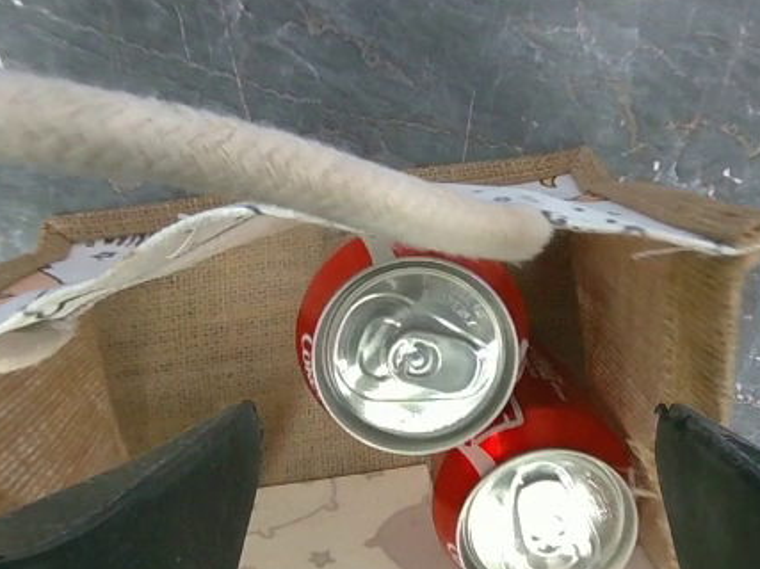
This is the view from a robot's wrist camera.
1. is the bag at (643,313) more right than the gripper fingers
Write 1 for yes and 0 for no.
1
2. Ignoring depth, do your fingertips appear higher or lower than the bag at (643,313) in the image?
Lower.
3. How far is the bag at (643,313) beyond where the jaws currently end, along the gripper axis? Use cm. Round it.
Approx. 4 centimeters.
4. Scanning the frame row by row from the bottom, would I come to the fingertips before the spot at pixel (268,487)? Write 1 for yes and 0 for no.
0.
